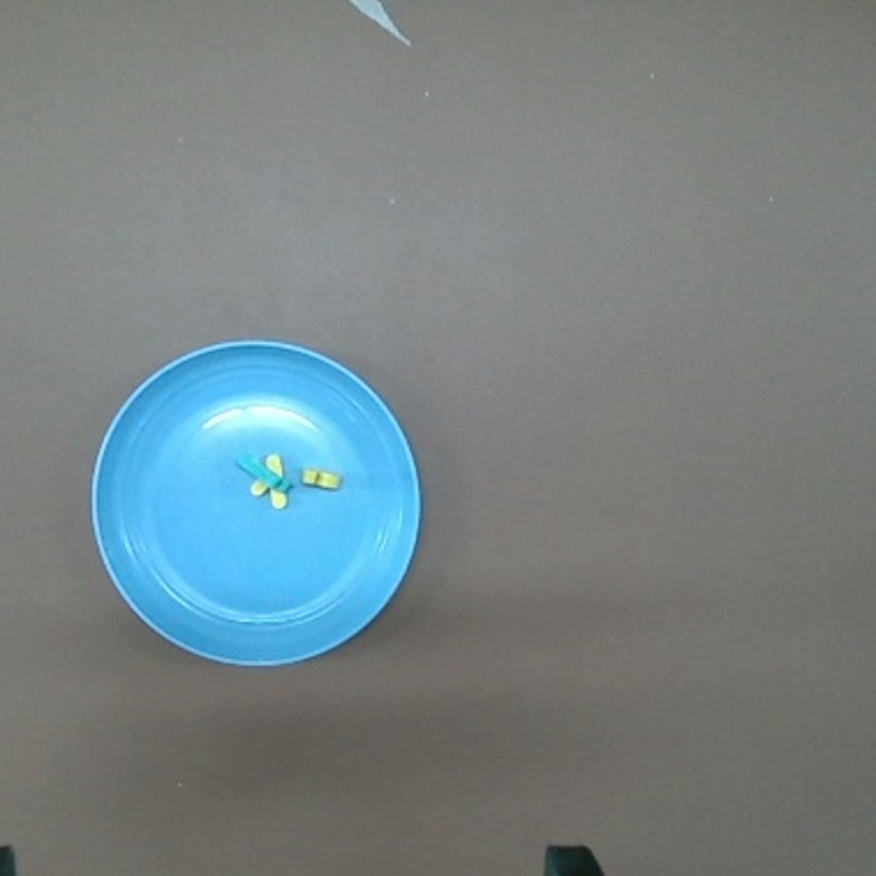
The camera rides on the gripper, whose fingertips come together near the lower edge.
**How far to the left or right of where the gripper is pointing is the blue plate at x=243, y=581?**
Left 5.1 centimetres

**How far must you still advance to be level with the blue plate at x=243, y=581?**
40.0 centimetres

